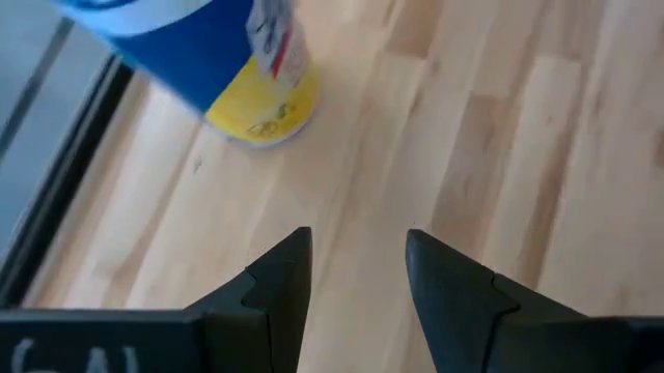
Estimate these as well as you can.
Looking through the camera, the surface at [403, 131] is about 28.6 centimetres away.
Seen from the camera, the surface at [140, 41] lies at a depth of 15.0 centimetres.
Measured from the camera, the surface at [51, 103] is 34.3 centimetres away.
